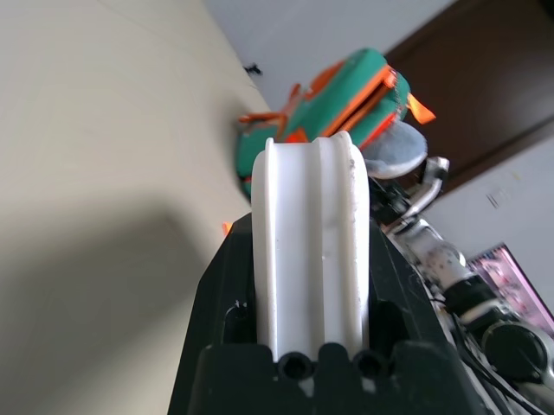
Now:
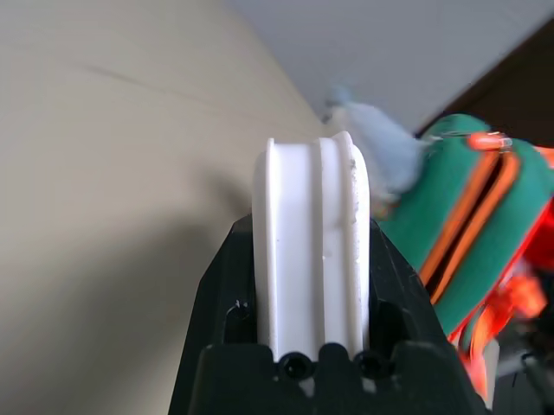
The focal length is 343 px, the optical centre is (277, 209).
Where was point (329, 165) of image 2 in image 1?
moved
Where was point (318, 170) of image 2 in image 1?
moved
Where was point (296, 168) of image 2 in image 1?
moved
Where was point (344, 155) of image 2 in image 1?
moved
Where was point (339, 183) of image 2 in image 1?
moved
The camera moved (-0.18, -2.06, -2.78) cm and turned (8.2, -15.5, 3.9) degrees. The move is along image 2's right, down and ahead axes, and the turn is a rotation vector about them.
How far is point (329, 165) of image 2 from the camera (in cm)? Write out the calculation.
Match in image 1: it moved, so can't triangulate
Depth by eye ≈ 8.4 cm
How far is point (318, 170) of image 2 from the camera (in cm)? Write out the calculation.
Match in image 1: it moved, so can't triangulate
Depth by eye ≈ 8.5 cm
